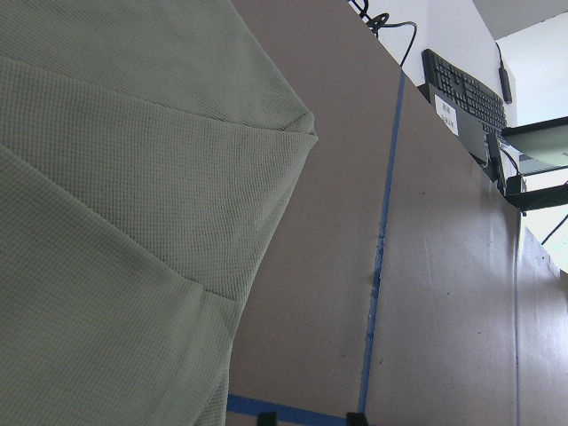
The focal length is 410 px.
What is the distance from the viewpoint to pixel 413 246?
1.506 ft

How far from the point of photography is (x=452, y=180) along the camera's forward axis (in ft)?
1.861

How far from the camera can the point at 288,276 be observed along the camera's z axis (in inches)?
12.30

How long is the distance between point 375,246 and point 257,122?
175 mm

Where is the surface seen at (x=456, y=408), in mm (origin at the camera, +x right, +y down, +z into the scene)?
(197, 221, 471)

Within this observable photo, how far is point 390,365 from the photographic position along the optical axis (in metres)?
0.389

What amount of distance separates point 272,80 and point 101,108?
0.148m

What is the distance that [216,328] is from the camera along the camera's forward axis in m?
0.242

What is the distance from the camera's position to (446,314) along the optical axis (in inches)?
19.34

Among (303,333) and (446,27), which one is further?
(446,27)

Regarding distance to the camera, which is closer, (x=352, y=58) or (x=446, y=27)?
(x=352, y=58)

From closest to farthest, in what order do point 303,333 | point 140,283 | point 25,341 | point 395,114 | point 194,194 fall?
1. point 25,341
2. point 140,283
3. point 194,194
4. point 303,333
5. point 395,114

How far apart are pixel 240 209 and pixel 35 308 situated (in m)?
0.133

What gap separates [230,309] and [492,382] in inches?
18.51

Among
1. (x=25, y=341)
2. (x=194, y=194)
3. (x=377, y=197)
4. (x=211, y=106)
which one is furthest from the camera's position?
(x=377, y=197)

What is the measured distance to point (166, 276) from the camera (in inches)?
9.25

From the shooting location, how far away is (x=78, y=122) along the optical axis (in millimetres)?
216

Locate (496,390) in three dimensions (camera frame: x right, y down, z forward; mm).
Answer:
(291, 240, 565)

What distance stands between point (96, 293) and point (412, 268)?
337 mm

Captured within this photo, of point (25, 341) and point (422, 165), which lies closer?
point (25, 341)

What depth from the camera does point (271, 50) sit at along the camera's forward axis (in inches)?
13.35

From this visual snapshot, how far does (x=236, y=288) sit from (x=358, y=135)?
224mm

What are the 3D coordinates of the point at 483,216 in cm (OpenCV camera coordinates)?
(30.5, 0.1, 63.4)
